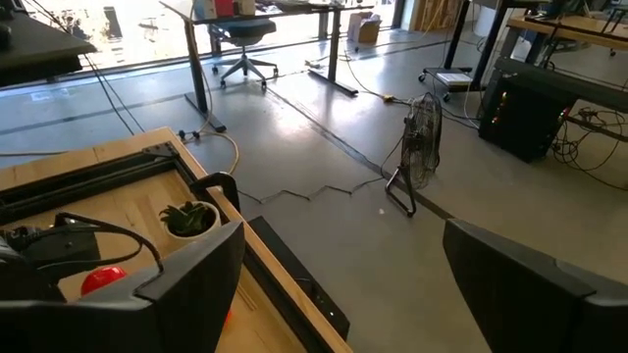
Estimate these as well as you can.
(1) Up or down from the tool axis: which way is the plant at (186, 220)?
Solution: Down
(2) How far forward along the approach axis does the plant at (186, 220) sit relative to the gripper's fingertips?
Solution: 11.7 in
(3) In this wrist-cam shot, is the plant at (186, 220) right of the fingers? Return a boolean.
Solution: False
